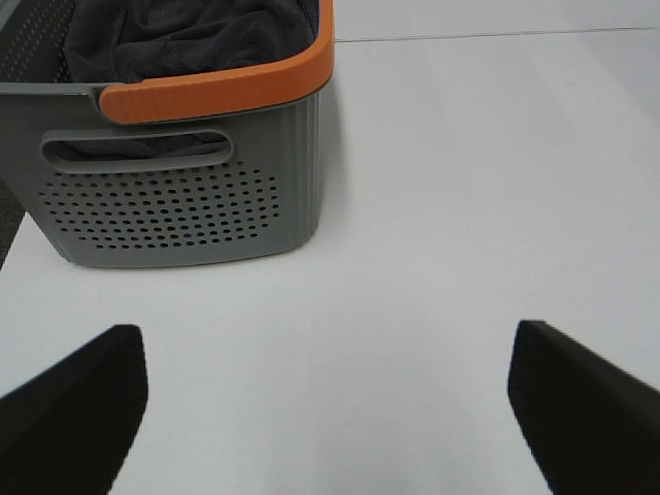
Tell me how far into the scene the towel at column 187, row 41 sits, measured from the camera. The camera is separated from the towel at column 187, row 41 by 56.9 centimetres.
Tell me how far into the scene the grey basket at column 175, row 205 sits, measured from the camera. The camera is separated from the grey basket at column 175, row 205 by 37.8 centimetres.
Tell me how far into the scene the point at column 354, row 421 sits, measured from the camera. The camera is separated from the point at column 354, row 421 by 35.7 centimetres.
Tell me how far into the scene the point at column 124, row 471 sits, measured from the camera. The camera is separated from the point at column 124, row 471 by 33.6 centimetres.
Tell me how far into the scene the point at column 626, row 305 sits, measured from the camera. The camera is separated from the point at column 626, row 305 by 41.7 centimetres.
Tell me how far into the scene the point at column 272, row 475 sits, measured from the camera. The camera is separated from the point at column 272, row 475 by 33.4 centimetres.
